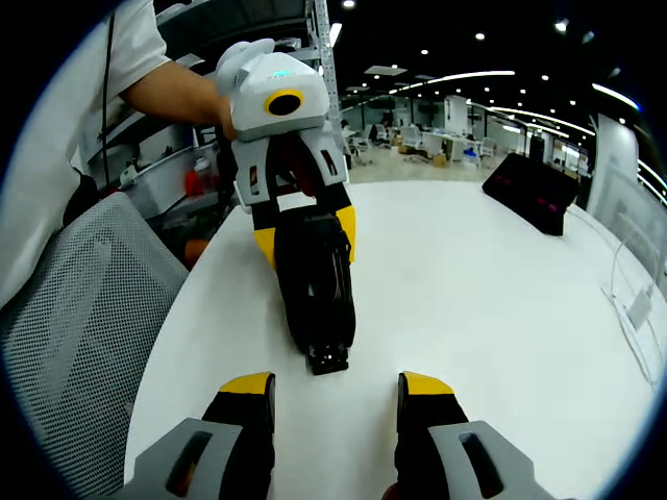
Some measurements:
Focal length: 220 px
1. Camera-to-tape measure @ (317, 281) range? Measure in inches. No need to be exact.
About 5 inches.
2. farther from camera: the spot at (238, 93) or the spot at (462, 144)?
That's the spot at (462, 144).
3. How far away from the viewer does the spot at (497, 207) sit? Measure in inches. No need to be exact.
About 14 inches.
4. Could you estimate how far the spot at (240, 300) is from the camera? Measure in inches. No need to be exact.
About 8 inches.
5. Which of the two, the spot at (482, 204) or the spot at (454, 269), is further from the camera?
The spot at (482, 204) is further away.
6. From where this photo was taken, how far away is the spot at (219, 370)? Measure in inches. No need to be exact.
I'd estimate 5 inches.
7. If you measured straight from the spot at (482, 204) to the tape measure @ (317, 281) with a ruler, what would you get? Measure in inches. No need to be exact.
Looks like 16 inches.
